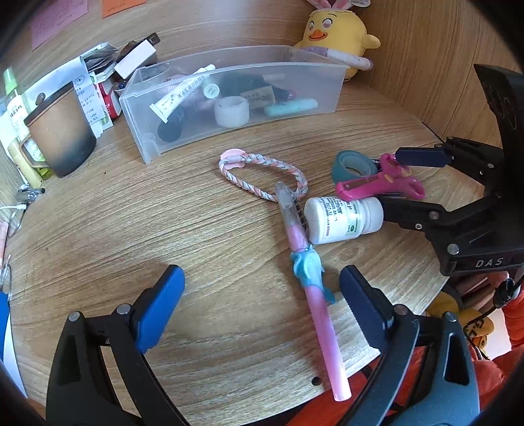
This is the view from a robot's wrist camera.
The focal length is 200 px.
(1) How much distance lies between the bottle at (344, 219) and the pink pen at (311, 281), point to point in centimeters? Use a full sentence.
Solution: The distance of the bottle at (344, 219) from the pink pen at (311, 281) is about 3.9 centimeters.
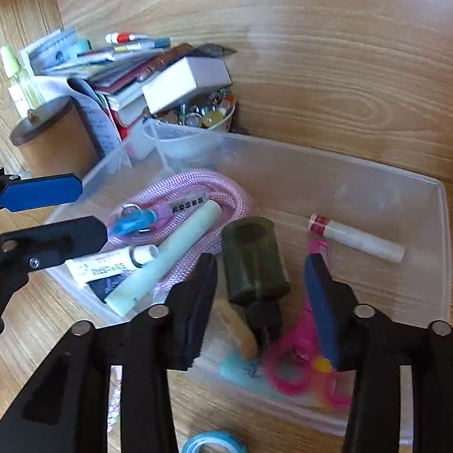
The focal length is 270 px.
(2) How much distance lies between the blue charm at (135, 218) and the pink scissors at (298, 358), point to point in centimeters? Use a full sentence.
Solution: The distance of the blue charm at (135, 218) from the pink scissors at (298, 358) is about 13.8 centimeters.
